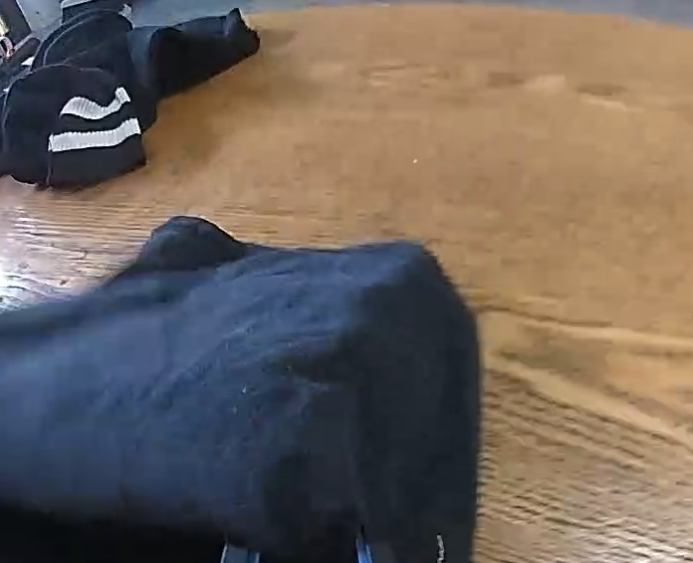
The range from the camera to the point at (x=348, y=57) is 48.3 centimeters.
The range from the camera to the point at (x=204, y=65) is 50.5 centimeters.
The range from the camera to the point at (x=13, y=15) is 216.7 centimeters.
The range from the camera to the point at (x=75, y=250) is 36.8 centimeters.
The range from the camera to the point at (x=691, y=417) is 21.1 centimeters.
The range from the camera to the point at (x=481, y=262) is 29.0 centimeters.
